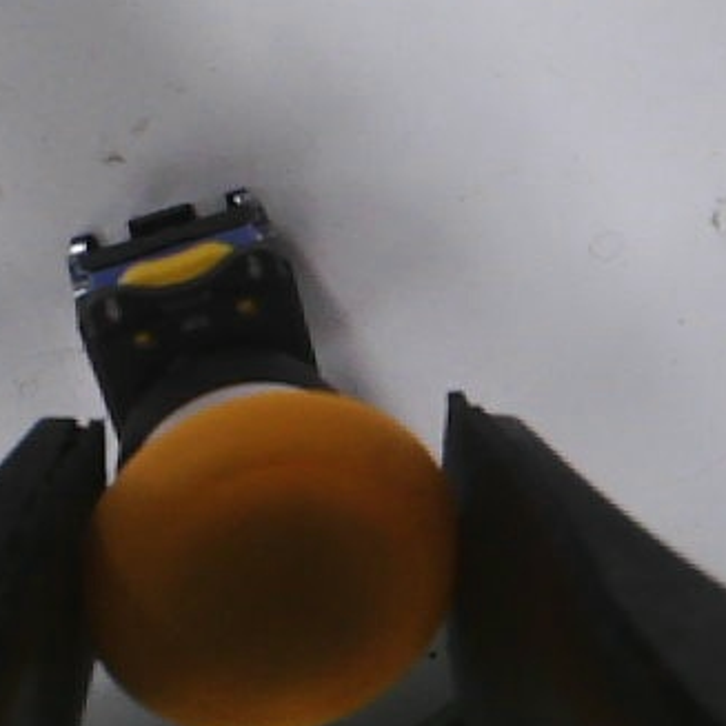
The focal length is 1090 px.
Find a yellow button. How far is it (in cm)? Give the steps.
Location: (172, 269)
Edge pixels: (123, 284), (231, 250)
Size in pixels = sqrt((231 - 123)**2 + (284 - 250)**2) = 113 px
True size ~ 1.4 cm
Depth = focal length * true size / size in pixels = 1090 * 1.4 / 113 = 13.5 cm
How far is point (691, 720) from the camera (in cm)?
6.7
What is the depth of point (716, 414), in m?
0.210
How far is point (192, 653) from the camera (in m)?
0.103
